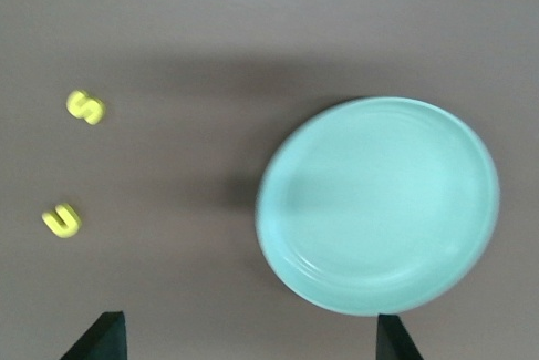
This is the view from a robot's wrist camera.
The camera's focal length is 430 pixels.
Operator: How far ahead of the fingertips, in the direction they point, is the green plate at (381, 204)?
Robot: It's 208 mm.
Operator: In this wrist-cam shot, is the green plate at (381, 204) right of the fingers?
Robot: yep
